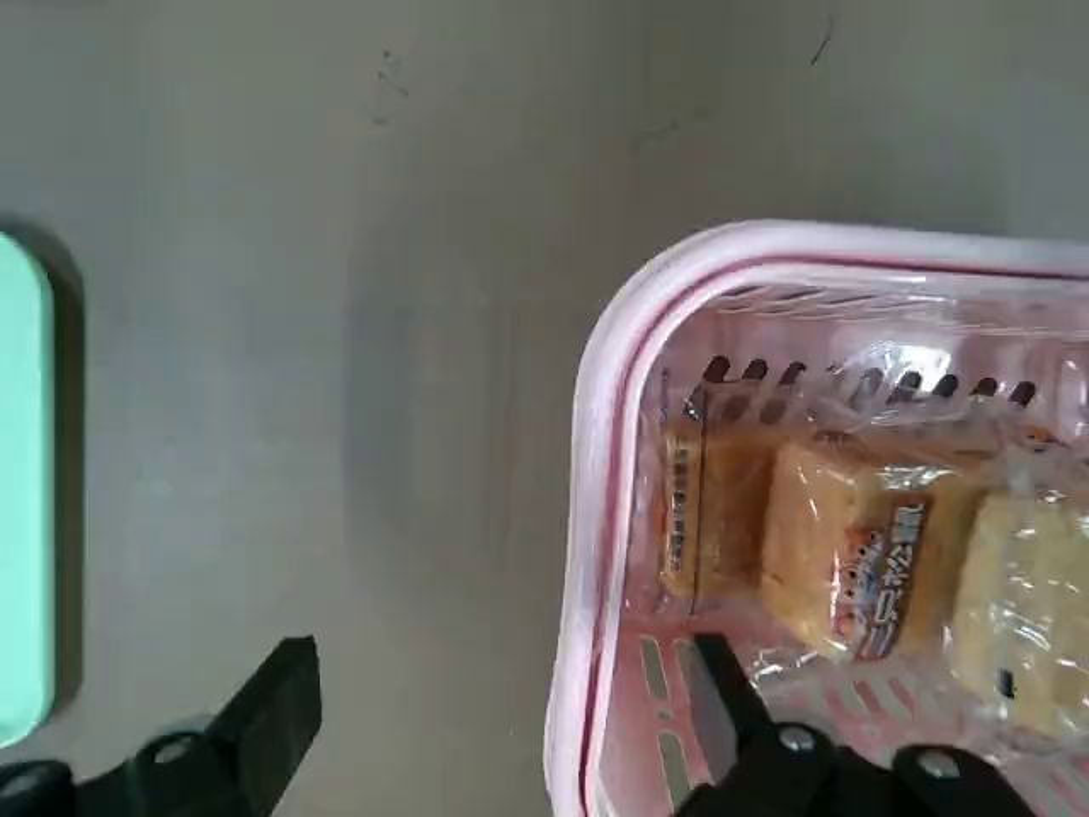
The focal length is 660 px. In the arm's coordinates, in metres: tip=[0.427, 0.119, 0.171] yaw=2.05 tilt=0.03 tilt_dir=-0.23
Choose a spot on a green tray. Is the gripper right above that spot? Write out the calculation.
Green tray: at (28, 571)
Going straight down, the gripper lands at: (537, 475)
Gap right in the picture ≈ -0.258 m
Gap up in the picture ≈ -0.048 m
Picture right, in the arm's axes = (cos(yaw), sin(yaw)) = (cos(2.05), sin(2.05)) = (-0.461, 0.887)
Picture up, in the arm's axes = (-sin(yaw), cos(yaw)) = (-0.887, -0.461)
Move = gap right × picture right + gap up × picture up = -0.258 × (-0.461, 0.887) + (-0.048) × (-0.887, -0.461) = (0.162, -0.207) m
New position = tip + move = (0.427, 0.119) + (0.162, -0.207) = (0.589, -0.088) m
Distance to move = √(0.162² + (-0.207)²) = 0.263 m
Lined up (within 0.02 m)? 0.263 ≥ 0.02, so no
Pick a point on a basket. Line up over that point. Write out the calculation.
Basket: at (780, 273)
Going straight down, the gripper lands at: (537, 475)
Gap right in the picture ≈ 0.065 m
Gap up in the picture ≈ 0.086 m
Picture right, in the arm's axes = (cos(yaw), sin(yaw)) = (cos(2.05), sin(2.05)) = (-0.461, 0.887)
Picture up, in the arm's axes = (-sin(yaw), cos(yaw)) = (-0.887, -0.461)
Move = gap right × picture right + gap up × picture up = 0.065 × (-0.461, 0.887) + 0.086 × (-0.887, -0.461) = (-0.106, 0.018) m
New position = tip + move = (0.427, 0.119) + (-0.106, 0.018) = (0.321, 0.137) m
Distance to move = √((-0.106)² + 0.018²) = 0.108 m
Lined up before moving (within 0.02 m)? 0.108 ≥ 0.02, so no
